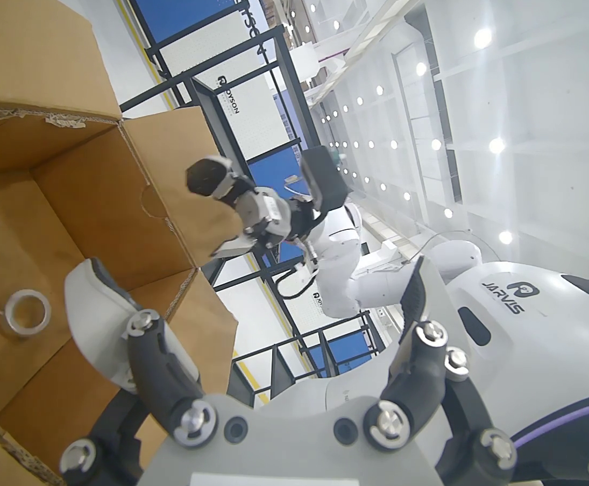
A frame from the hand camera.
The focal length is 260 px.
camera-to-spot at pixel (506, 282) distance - 0.34 m
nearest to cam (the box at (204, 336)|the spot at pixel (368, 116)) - the box at (204, 336)
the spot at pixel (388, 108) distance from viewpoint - 5.47 m
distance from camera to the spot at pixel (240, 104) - 2.79 m
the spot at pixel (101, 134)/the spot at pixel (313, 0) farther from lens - the spot at pixel (313, 0)
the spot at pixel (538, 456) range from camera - 0.25 m
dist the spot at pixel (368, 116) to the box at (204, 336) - 6.68 m
